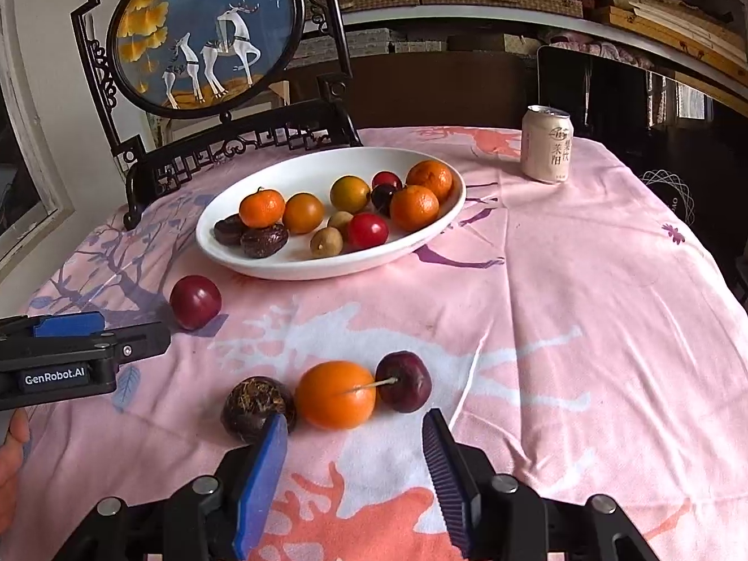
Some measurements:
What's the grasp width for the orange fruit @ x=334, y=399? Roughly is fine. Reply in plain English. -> I'd estimate 41 mm.
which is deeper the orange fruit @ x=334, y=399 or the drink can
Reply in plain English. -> It's the drink can.
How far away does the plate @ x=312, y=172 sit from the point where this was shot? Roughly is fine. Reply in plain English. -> The plate @ x=312, y=172 sits about 392 mm away.
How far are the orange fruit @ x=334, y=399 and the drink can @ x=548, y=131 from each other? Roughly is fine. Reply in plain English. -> I get 374 mm.
